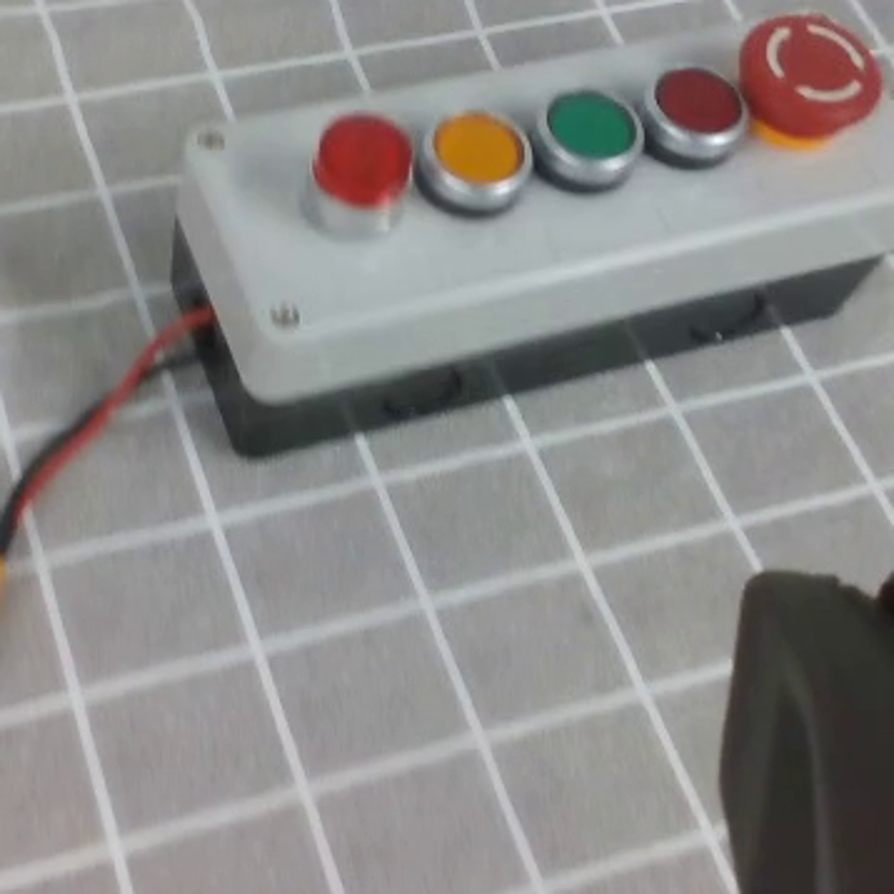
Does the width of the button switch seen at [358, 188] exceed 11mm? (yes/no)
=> Yes.
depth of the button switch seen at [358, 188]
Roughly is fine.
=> 0.37m.
